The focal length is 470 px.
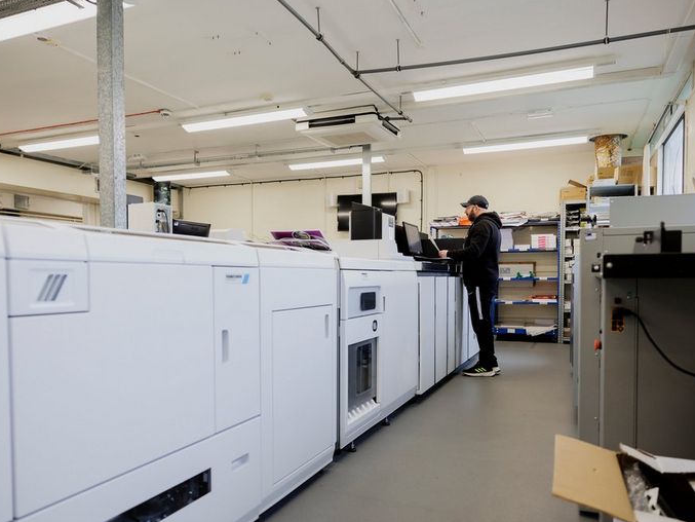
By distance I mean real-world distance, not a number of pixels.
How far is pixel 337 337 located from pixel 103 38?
223 cm

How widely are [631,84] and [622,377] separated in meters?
4.32

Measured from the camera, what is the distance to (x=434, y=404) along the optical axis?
344cm

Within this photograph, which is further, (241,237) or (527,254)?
(527,254)

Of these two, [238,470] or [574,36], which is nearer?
[238,470]

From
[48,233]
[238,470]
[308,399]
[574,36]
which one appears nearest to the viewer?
[48,233]

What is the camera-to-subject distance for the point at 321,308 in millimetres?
2152

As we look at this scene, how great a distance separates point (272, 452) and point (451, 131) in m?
5.35

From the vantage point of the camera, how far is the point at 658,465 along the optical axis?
109 cm

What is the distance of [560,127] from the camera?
6183mm

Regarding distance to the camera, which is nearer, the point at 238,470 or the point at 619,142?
the point at 238,470

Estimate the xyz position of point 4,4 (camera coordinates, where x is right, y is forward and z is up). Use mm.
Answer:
(-2323, 3068, 1735)

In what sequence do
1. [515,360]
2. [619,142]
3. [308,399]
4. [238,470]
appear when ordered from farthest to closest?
[619,142]
[515,360]
[308,399]
[238,470]

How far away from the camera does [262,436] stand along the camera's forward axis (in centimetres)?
172

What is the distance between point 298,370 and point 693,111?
160 inches

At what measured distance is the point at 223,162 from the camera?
301 inches

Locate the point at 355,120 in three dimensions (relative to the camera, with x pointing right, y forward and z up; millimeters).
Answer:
(81, 4798, 1442)

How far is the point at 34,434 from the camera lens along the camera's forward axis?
0.95 m

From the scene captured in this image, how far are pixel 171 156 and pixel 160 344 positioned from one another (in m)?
7.20

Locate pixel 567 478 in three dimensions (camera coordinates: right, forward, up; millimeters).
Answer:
(491, 1071, -486)

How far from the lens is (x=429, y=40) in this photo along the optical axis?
3873 millimetres

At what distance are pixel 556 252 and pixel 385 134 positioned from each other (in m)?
3.40

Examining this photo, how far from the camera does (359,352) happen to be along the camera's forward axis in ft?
8.64
